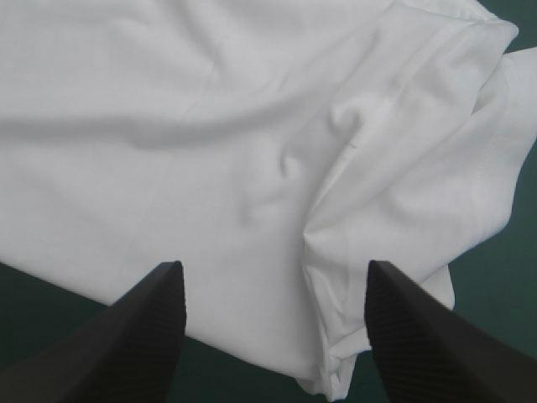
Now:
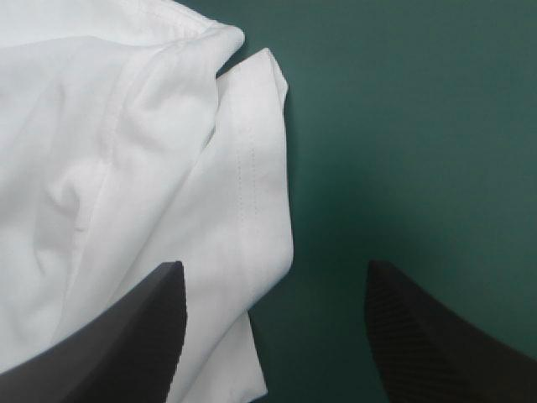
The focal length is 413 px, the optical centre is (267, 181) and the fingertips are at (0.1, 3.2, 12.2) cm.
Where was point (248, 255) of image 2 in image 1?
[478, 206]
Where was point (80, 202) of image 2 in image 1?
[363, 125]
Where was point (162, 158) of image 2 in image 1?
[449, 107]
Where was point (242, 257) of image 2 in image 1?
[474, 206]
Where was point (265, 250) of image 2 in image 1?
[491, 207]
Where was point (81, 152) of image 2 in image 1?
[373, 87]
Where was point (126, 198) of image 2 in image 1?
[407, 131]
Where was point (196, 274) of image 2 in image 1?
[435, 209]
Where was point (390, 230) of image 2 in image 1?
out of view
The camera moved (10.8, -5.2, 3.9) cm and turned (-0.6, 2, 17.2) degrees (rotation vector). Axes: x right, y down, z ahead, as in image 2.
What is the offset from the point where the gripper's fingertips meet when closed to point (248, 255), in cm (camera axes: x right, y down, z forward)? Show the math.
In image 1: (478, 206)
Lens distortion: small
Corrected for the turn = (478, 206) rotated by (0.6, -2, -17.2) degrees = (458, 141)
Disparity in x = 458 - 248 = 210 px
Pixels from centre = 458 - 267 = 191 px
Depth = (focal length * move right - pixels from centre * move ahead) / disparity = (413 * 10.8 - 191 * 3.9) / 210 = (4460.4 - 744.9) / 210 = 3715.5 / 210 = 17.7 cm
Right of the camera = (x - centre x) * depth / focal length = (248 - 267) * 17.7 / 413 = -0.8 cm
Down from the camera = (y - centre y) * depth / focal length = (255 - 181) * 17.7 / 413 = 3.2 cm
From the fingertips = (right, down, depth) - fingertips = (-0.8, 3.2, 17.7) - (0.1, 3.2, 12.2) = (-0.9, 0.0, 5.5) cm
Between the fingers? no
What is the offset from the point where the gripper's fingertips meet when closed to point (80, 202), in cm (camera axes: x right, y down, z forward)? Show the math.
In image 1: (363, 125)
Lens distortion: small
Corrected for the turn = (363, 125) rotated by (0.6, -2, -17.2) degrees = (327, 97)
Disparity in x = 327 - 80 = 247 px
Pixels from centre = 327 - 267 = 60 px
Depth = (focal length * move right - pixels from centre * move ahead) / disparity = (413 * 10.8 - 60 * 3.9) / 247 = (4460.4 - 234) / 247 = 4226.4 / 247 = 17.1 cm
Right of the camera = (x - centre x) * depth / focal length = (80 - 267) * 17.1 / 413 = -7.7 cm
Down from the camera = (y - centre y) * depth / focal length = (202 - 181) * 17.1 / 413 = 0.9 cm
From the fingertips = (right, down, depth) - fingertips = (-7.7, 0.9, 17.1) - (0.1, 3.2, 12.2) = (-7.8, -2.3, 4.9) cm
Between the fingers? no
